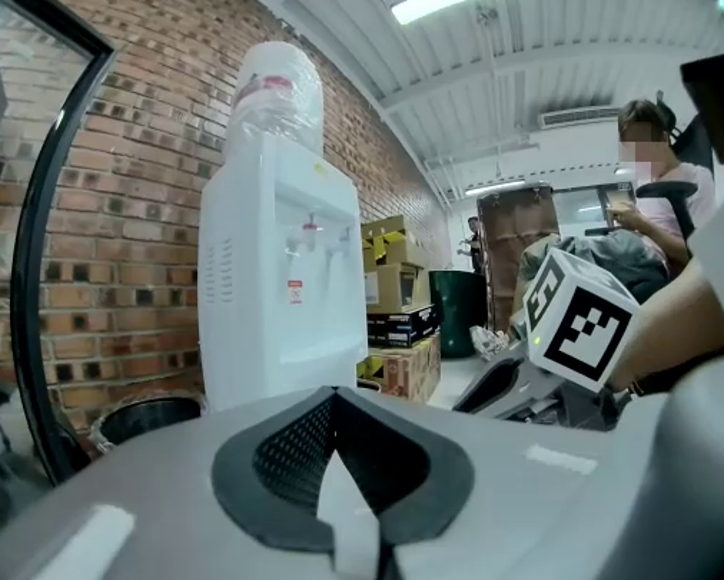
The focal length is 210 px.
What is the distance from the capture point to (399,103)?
2248 mm

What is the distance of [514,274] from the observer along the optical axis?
105.8 cm

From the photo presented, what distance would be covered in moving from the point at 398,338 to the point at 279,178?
84.9cm

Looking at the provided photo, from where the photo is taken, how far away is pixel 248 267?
0.289 meters

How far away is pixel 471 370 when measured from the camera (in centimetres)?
142.9

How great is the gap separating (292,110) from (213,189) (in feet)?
0.841

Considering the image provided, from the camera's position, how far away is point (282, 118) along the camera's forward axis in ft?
1.226

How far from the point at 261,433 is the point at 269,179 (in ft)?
1.106

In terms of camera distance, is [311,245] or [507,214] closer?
[311,245]

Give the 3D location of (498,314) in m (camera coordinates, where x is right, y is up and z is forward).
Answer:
(0.746, -0.135, 1.101)

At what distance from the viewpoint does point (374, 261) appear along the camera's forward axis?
103.9 cm

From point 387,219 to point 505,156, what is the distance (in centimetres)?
450.7

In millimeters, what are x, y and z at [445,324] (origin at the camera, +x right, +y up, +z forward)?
(663, -272, 1676)

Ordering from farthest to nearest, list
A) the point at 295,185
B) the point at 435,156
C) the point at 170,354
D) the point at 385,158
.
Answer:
the point at 435,156
the point at 385,158
the point at 170,354
the point at 295,185

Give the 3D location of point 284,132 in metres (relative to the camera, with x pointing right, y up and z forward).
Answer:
(-0.159, 0.340, 0.377)

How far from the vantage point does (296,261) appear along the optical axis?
37.6cm

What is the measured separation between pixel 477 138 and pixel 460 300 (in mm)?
3518

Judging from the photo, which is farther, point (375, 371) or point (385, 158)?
point (385, 158)

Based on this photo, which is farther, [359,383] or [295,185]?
[359,383]

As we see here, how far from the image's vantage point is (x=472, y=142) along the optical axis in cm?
335.8

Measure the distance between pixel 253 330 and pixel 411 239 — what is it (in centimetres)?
93.0

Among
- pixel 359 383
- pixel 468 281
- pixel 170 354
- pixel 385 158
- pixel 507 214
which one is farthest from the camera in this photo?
pixel 385 158

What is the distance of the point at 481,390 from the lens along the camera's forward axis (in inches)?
8.62
